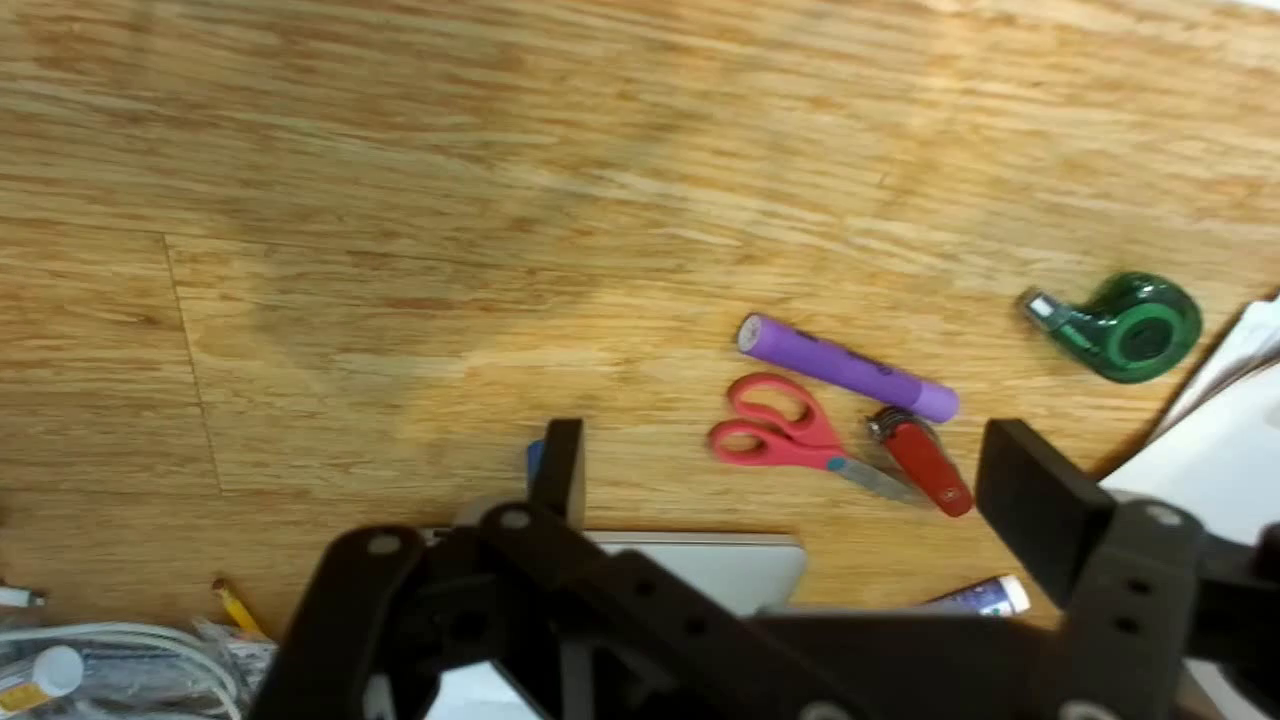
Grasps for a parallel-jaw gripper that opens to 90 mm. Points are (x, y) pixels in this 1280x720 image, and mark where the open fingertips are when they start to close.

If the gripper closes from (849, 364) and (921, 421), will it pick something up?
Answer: No

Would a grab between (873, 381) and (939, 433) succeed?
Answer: No

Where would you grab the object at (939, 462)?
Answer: [[837, 430], [939, 354]]

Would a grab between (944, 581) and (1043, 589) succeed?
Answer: Yes

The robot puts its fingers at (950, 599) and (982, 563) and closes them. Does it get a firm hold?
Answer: No

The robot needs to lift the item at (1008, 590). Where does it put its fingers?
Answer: [[985, 612], [1011, 554]]

